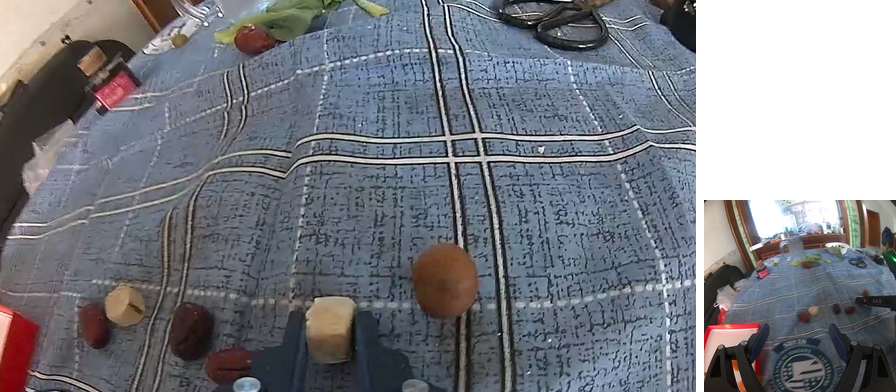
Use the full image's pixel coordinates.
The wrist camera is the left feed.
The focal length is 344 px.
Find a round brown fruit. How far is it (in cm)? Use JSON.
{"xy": [445, 280], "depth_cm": 10.6}
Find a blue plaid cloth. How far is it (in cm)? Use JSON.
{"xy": [526, 204], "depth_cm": 12.7}
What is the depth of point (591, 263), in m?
0.105
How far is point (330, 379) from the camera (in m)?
0.119
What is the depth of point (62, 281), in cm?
21.7
